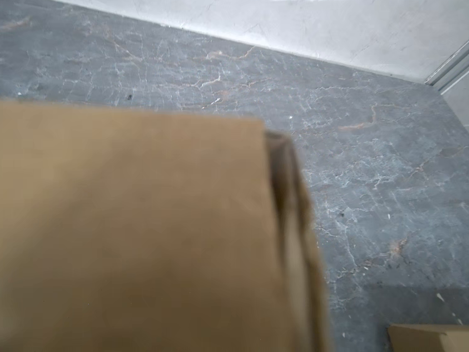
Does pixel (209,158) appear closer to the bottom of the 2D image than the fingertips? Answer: No.
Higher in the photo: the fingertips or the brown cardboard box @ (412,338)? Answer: The fingertips.
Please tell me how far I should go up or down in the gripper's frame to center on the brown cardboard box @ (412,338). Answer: 10.9cm down.
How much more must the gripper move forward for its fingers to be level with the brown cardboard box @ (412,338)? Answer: ~3.2cm.
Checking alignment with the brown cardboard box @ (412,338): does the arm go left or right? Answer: Right.
